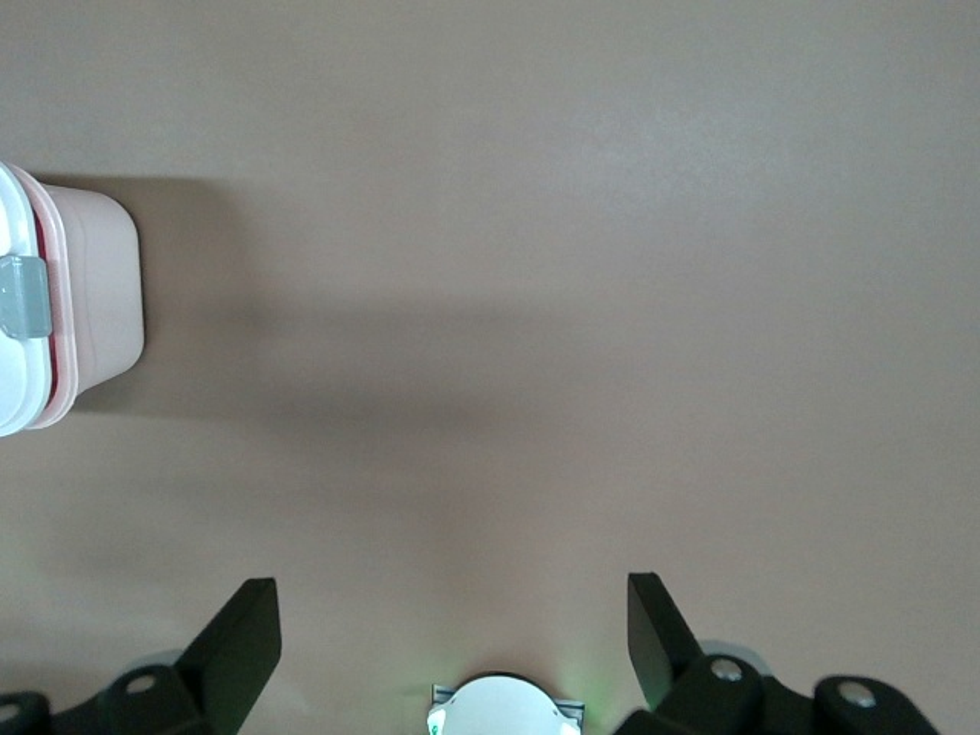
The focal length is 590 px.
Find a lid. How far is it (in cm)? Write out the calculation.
Position in the image: (25, 302)
Edges: (26, 198), (26, 426)
Span in pixels = 426 - 198 = 228 px
True span ≈ 19.2 cm
Depth = focal length × true span / span in pixels = 590 × 19.2 / 228 = 49.7 cm
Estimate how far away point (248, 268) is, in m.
0.631
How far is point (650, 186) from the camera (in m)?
0.567
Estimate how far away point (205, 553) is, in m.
0.730
